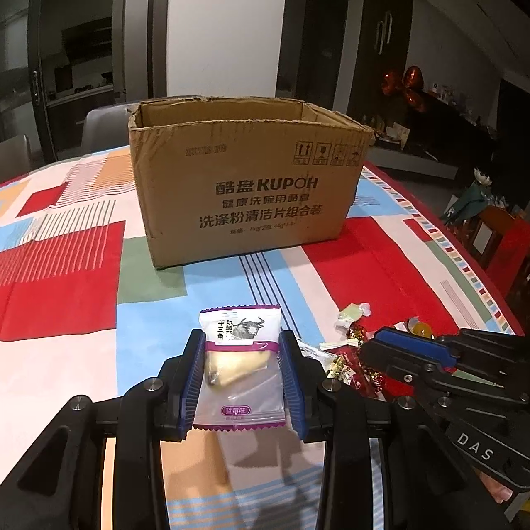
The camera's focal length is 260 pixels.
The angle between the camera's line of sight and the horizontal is 44°.
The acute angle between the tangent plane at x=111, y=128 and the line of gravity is 29°.
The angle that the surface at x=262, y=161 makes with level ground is 88°.
